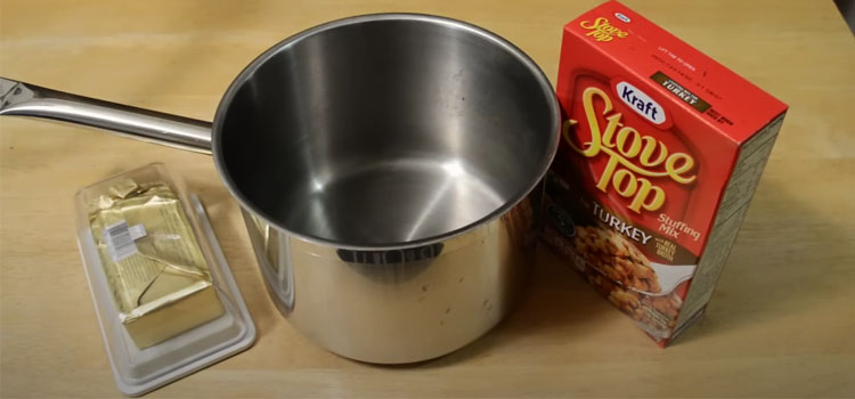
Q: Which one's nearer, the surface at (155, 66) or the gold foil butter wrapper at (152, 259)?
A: gold foil butter wrapper at (152, 259)
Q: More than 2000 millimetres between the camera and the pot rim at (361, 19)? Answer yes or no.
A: No
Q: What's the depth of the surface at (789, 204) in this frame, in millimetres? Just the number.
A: 912
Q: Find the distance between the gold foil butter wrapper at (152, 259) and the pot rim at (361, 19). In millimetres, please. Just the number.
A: 215
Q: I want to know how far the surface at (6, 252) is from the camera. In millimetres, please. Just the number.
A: 898
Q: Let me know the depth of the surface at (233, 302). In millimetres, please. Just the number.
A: 863
